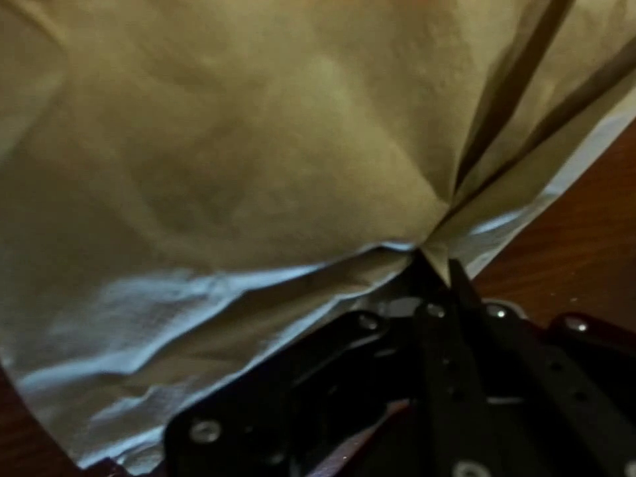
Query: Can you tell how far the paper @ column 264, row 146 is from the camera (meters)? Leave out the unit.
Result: 0.136
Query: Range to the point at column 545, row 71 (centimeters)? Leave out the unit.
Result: 14.3
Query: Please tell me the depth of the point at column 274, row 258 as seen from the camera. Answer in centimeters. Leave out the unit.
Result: 15.0
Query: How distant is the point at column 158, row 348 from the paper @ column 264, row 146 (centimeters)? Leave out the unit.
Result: 7.6
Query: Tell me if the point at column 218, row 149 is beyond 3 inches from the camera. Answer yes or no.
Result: Yes.
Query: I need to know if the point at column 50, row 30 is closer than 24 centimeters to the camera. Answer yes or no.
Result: Yes.
